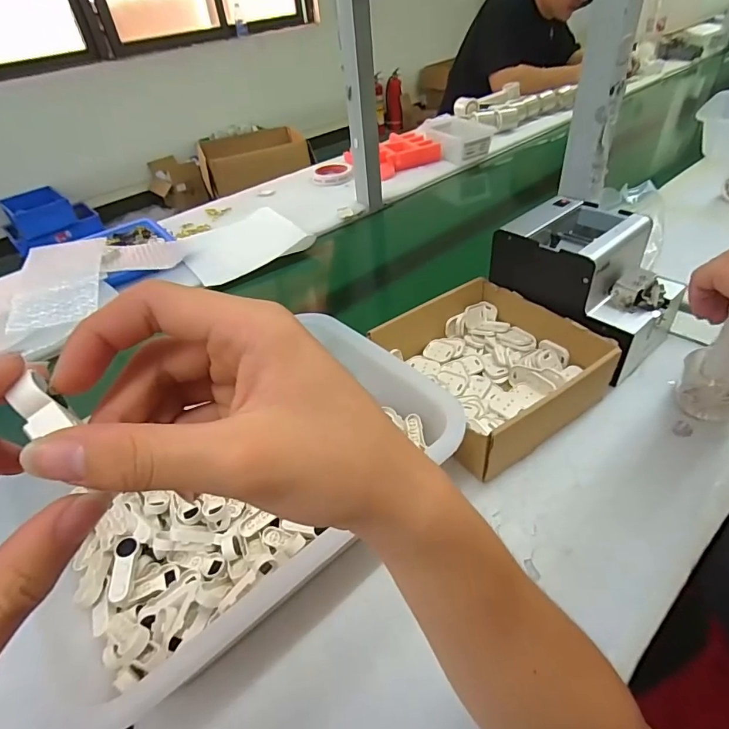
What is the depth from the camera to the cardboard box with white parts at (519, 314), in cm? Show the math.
Opposite edges: (458, 462), (619, 347)
Real size across the line of sight ≈ 22.5 cm
Size in the image = √((619 − 458)² + (462 − 347)²) = 198 px
Focal length ≈ 450 px
Distance from the camera = focal length × real size ÷ size in the image = 450 × 22.5 ÷ 198 = 51.1 cm
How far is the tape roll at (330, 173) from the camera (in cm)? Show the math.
Opposite edges: (313, 173), (352, 174)
Real size across the line of sight ≈ 9.4 cm
Size in the image = √((352 − 313)² + (174 − 173)²) = 39 px
Distance from the camera = focal length × real size ÷ size in the image = 450 × 9.4 ÷ 39 = 108.5 cm
